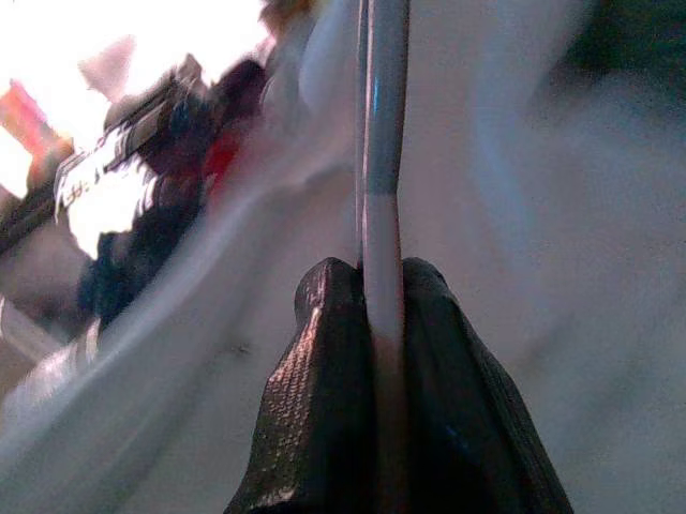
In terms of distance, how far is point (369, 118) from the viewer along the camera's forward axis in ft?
0.28

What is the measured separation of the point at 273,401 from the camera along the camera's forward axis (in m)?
0.06

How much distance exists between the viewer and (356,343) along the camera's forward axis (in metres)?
0.07

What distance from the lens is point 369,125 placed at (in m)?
0.08

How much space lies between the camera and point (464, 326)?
6.9 centimetres

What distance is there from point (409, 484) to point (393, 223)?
0.141ft

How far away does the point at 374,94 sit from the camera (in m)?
0.08

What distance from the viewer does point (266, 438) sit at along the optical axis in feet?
0.19

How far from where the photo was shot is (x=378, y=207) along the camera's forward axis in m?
0.08

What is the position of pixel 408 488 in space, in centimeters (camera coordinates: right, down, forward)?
(1.0, 3.5, 6.2)

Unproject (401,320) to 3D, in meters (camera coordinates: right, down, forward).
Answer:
(0.010, 0.012, 0.073)

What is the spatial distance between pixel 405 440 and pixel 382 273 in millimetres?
27

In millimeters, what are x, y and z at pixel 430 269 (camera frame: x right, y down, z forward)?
(18, 4, 85)

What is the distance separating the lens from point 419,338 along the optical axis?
0.07 metres
